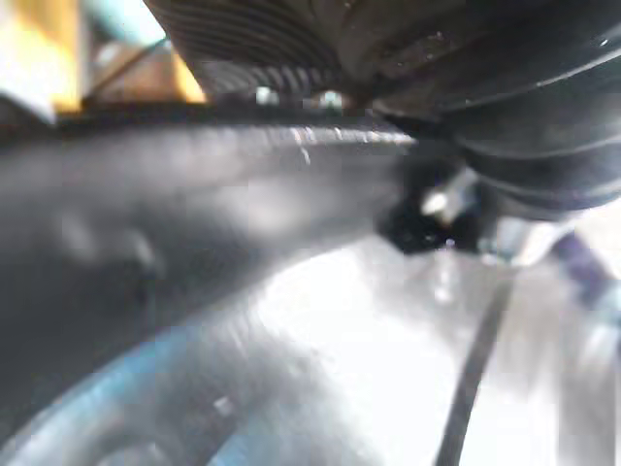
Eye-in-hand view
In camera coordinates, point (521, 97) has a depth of 8.2cm.
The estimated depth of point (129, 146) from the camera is 8.8cm.
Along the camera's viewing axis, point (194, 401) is 11.1cm out.
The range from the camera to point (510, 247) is 10.9cm.
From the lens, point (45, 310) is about 6.2cm away.
